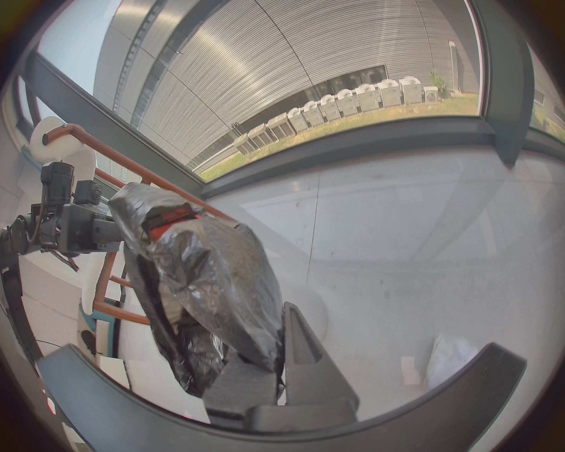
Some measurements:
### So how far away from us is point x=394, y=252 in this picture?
30.0cm

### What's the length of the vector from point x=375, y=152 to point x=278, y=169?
36.5cm

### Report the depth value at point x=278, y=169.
60.1cm

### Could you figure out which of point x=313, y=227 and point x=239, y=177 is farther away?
point x=239, y=177

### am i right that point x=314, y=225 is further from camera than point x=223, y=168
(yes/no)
no

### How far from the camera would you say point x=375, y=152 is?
41.3cm

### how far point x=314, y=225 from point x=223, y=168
63.1cm

